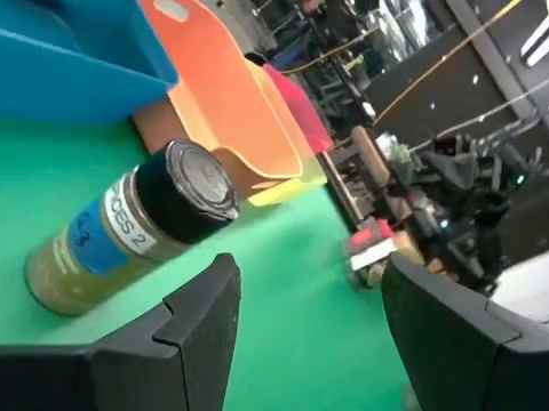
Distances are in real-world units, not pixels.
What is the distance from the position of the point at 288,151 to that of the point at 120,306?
0.244m

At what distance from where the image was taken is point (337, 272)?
571 millimetres

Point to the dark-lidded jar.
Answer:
(135, 223)

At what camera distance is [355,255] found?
62.9 centimetres

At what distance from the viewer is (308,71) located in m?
4.106

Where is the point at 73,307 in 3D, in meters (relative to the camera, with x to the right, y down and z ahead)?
(-0.104, 0.053, 0.191)

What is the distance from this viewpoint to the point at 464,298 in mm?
74

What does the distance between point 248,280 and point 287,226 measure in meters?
0.154

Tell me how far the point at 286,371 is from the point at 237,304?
262mm

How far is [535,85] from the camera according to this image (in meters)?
2.997

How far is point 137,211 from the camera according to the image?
0.514 feet

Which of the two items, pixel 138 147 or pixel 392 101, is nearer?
pixel 138 147

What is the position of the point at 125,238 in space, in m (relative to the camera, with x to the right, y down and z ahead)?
(-0.066, 0.014, 0.164)

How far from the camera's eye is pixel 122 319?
8.52 inches

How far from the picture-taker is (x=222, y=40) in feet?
1.364

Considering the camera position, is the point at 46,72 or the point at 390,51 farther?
the point at 390,51

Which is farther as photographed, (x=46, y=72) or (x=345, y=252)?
(x=345, y=252)

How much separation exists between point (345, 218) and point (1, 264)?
2.128 feet

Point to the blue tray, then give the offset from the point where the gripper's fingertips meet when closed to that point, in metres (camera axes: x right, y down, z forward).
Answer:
(32, 57), offset (-0.137, -0.097, 0.083)
